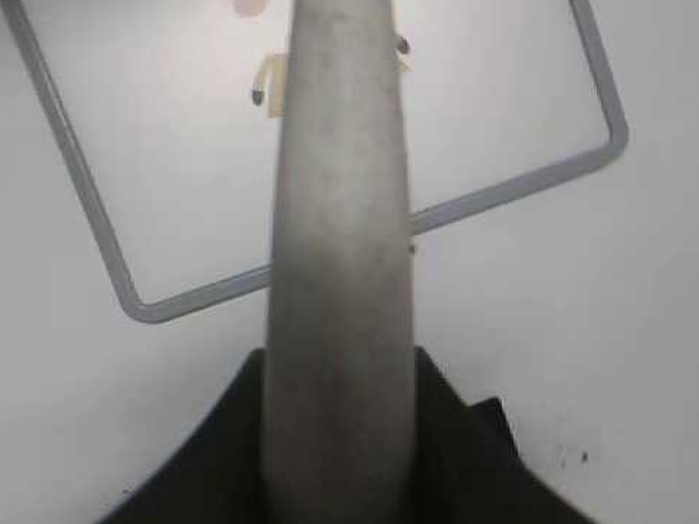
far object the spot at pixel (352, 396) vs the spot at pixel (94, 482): The spot at pixel (94, 482).
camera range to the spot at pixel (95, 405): 30.8 cm.
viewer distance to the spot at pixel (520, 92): 29.7 cm.
